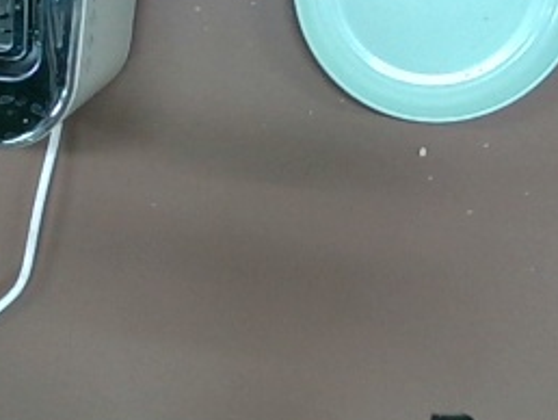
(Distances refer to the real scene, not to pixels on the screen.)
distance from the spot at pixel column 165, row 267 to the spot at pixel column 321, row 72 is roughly 19.1 centimeters
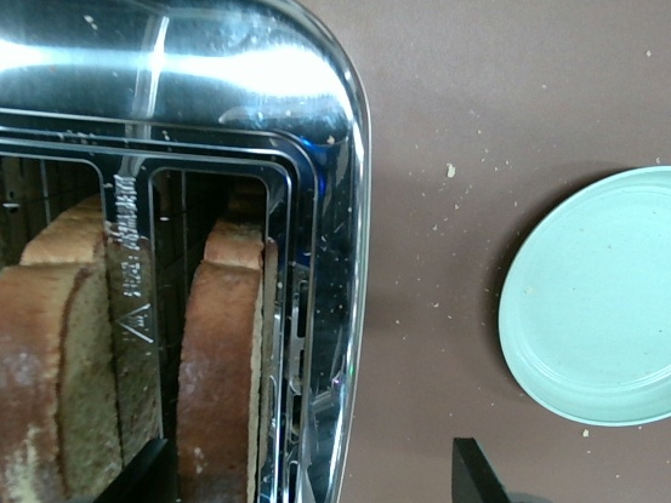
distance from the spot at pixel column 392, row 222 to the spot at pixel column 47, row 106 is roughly 23.4 centimeters
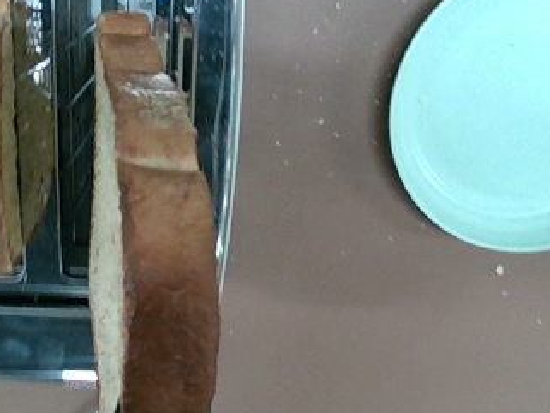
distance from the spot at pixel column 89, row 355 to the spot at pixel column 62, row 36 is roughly 13.8 centimeters
